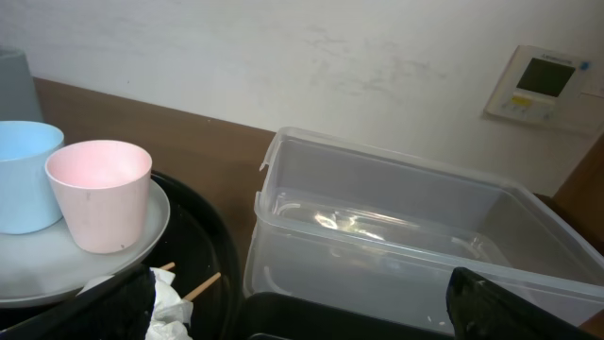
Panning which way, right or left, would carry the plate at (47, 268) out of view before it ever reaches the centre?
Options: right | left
right
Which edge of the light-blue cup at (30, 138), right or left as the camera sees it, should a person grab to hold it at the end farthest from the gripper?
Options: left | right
left
